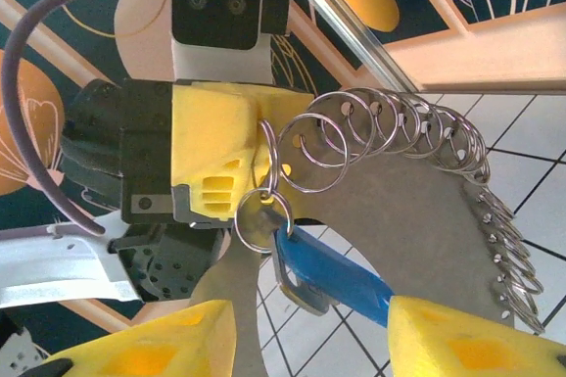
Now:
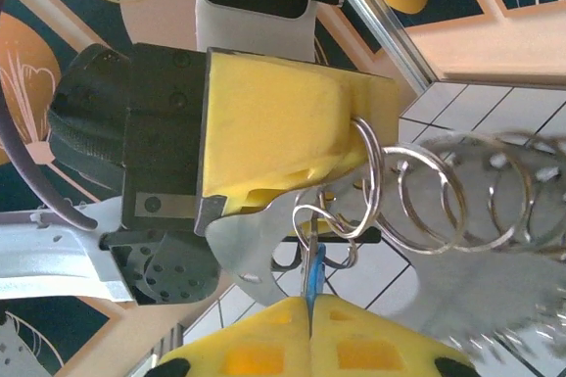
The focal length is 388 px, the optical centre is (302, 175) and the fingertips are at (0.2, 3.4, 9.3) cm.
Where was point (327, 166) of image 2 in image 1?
[248, 157]
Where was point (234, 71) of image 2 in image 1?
[187, 97]
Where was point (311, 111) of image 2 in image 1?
[233, 119]
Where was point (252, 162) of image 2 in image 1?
[199, 158]
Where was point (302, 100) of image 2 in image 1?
[227, 112]
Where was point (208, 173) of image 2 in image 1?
[174, 169]
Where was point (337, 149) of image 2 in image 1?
[249, 143]
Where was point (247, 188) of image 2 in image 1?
[200, 177]
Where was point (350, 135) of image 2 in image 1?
[257, 133]
